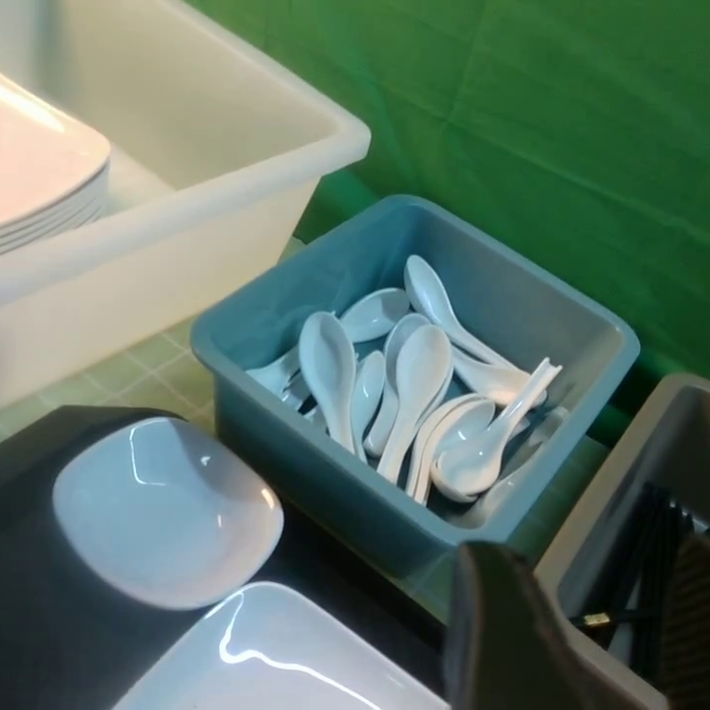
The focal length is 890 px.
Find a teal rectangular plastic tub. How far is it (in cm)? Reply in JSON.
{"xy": [524, 312], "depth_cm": 66.8}
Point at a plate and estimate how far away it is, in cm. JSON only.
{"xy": [269, 654], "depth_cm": 48.4}
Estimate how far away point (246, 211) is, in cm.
59.2
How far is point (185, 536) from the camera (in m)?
0.529
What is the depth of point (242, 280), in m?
0.669
